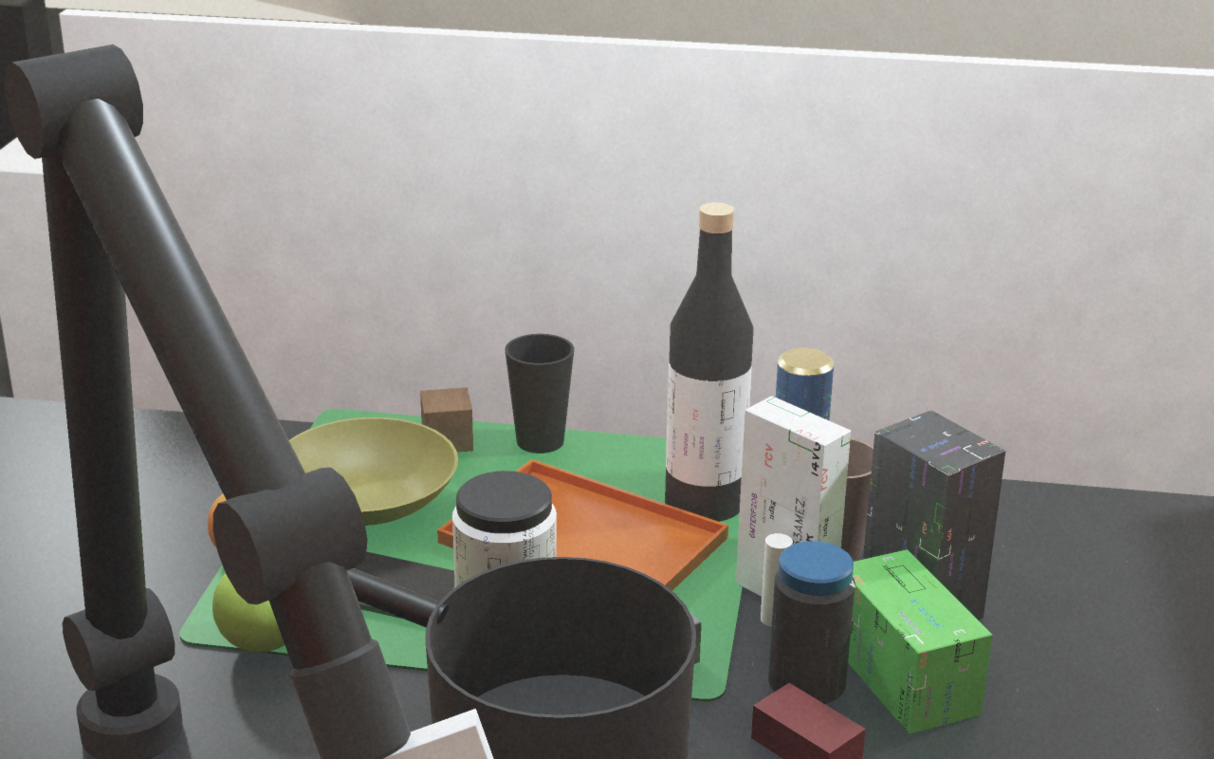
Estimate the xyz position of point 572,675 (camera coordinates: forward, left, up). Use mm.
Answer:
(1421, 28, -242)

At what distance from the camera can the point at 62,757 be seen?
133.5 cm

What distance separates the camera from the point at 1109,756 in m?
1.35

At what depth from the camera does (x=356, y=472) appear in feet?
5.58

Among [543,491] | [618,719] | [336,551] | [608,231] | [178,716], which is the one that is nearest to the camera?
[336,551]

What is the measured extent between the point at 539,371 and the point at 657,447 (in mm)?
155

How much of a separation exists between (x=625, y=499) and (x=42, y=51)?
105.64 inches

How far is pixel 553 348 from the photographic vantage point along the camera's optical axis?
1751mm

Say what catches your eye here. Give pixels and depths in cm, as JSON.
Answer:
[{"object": "cup", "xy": [540, 389], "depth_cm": 170.6}, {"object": "block", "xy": [450, 416], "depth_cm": 172.8}]

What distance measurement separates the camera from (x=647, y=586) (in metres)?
1.35

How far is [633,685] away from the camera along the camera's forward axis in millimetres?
1403

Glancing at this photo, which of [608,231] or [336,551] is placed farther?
[608,231]

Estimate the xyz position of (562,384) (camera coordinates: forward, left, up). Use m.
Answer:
(1.715, 0.043, -0.005)

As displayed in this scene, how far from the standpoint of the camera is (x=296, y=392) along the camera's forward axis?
2157mm

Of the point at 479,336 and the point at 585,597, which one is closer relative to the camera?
the point at 585,597

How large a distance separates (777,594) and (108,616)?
507 millimetres

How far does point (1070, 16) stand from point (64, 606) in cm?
379.6

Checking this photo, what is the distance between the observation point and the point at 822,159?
1920mm
